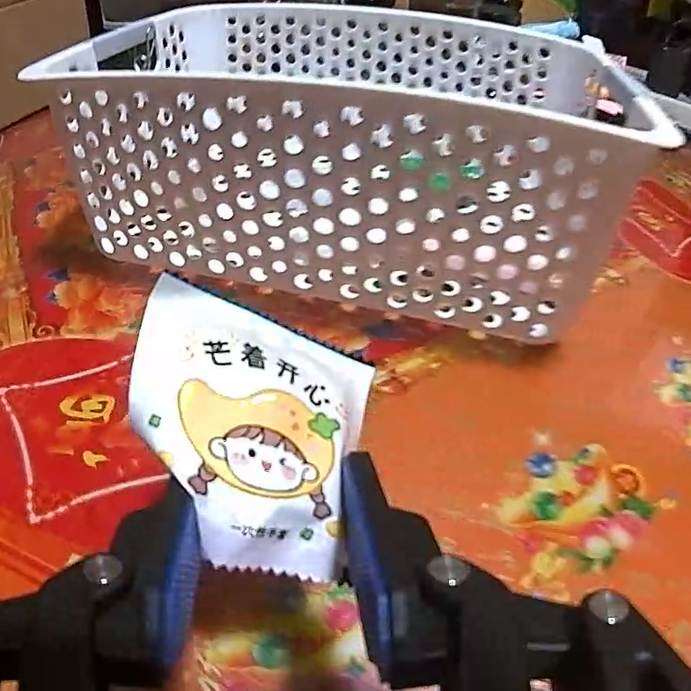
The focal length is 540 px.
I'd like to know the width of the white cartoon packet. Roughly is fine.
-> 2 inches.
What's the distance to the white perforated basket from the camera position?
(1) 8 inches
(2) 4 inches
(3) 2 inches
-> 1
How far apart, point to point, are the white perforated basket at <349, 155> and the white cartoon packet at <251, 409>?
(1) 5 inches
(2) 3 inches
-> 1
